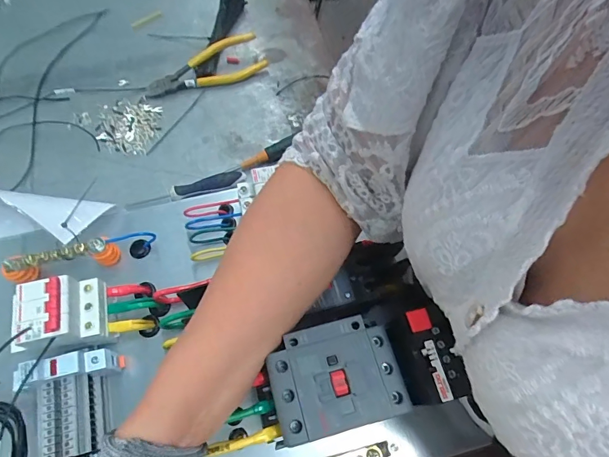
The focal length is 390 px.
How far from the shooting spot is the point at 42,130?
505 mm

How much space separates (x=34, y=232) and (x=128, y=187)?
4.48 inches

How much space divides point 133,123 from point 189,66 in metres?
0.11

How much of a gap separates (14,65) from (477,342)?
667 millimetres

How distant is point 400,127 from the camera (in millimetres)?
227

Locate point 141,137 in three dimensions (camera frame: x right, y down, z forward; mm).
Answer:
(-213, -118, 516)

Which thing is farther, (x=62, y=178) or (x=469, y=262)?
(x=62, y=178)

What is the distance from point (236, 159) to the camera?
0.51m

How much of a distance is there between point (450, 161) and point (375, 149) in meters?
0.06

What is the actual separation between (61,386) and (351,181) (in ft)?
0.97

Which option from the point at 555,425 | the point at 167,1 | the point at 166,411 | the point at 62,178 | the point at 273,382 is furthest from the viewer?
the point at 167,1

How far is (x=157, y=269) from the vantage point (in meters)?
0.42

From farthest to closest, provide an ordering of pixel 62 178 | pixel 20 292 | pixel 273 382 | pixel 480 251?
pixel 62 178 → pixel 20 292 → pixel 273 382 → pixel 480 251

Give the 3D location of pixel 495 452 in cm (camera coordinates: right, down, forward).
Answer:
(17.9, 21.0, 36.5)

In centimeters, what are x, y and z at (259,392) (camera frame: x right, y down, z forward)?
(-3.5, 12.8, 30.2)

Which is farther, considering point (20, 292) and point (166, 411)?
point (20, 292)

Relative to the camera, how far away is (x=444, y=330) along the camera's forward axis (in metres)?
0.28

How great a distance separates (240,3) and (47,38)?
30.3 centimetres

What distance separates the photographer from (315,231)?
29.0cm

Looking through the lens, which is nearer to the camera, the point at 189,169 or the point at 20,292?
the point at 20,292

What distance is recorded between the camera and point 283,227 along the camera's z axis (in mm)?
283

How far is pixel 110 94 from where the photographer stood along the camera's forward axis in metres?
0.54

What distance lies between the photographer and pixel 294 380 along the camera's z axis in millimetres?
275
